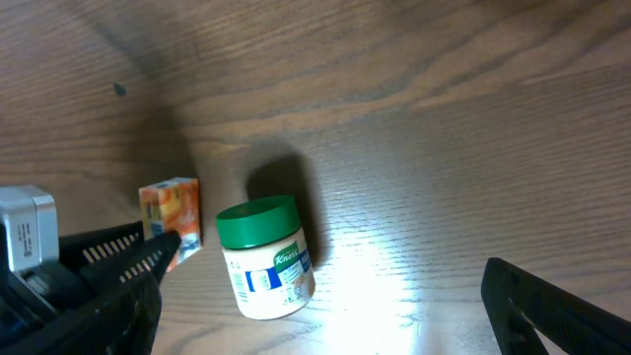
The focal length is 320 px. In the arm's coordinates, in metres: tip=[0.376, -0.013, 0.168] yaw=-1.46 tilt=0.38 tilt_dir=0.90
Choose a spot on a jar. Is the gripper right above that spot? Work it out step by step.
Jar: pixel (259, 228)
Going straight down, the gripper lands at: (372, 185)
Gap right in the picture ≈ -0.073 m
Gap up in the picture ≈ -0.025 m
Picture right, in the arm's axes = (cos(yaw), sin(yaw)) = (cos(-1.46), sin(-1.46)) = (0.111, -0.994)
Picture up, in the arm's axes = (-sin(yaw), cos(yaw)) = (0.994, 0.111)
Move = gap right × picture right + gap up × picture up = -0.073 × (0.111, -0.994) + (-0.025) × (0.994, 0.111) = (-0.033, 0.070) m
Target = tip + move = (0.376, -0.013) + (-0.033, 0.070) = (0.343, 0.057) m
Length of the move = √((-0.033)² + 0.070²) = 0.077 m
Lined up (within 0.02 m)? 0.077 ≥ 0.02, so no
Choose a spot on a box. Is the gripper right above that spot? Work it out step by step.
Box: pixel (170, 197)
Going straight down, the gripper lands at: (372, 185)
Gap right in the picture ≈ -0.168 m
Gap up in the picture ≈ -0.014 m
Picture right, in the arm's axes = (cos(yaw), sin(yaw)) = (cos(-1.46), sin(-1.46)) = (0.111, -0.994)
Picture up, in the arm's axes = (-sin(yaw), cos(yaw)) = (0.994, 0.111)
Move = gap right × picture right + gap up × picture up = -0.168 × (0.111, -0.994) + (-0.014) × (0.994, 0.111) = (-0.033, 0.165) m
Target = tip + move = (0.376, -0.013) + (-0.033, 0.165) = (0.343, 0.152) m
Length of the move = √((-0.033)² + 0.165²) = 0.168 m
Lined up (within 0.02 m)? 0.168 ≥ 0.02, so no
